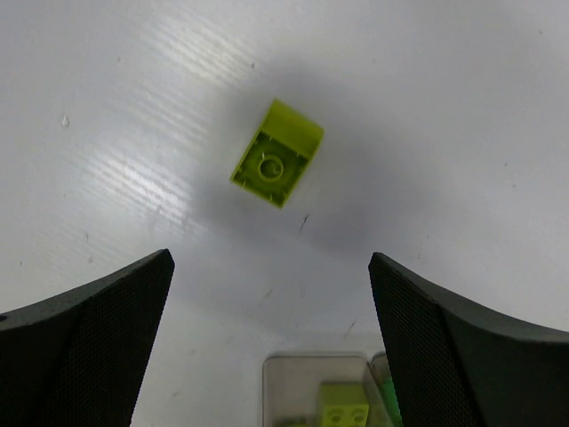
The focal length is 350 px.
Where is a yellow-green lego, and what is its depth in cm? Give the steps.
Location: (285, 142)
Opposite edges: (257, 194), (301, 115)
Span in the image = sqrt((301 - 257)^2 + (194 - 115)^2) = 90 px
Real span: about 4.9 cm
Depth = focal length * real span / span in the image = 350 * 4.9 / 90 = 19.1 cm
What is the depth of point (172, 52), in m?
0.18
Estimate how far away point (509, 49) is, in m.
0.19
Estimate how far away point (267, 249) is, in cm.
21.6
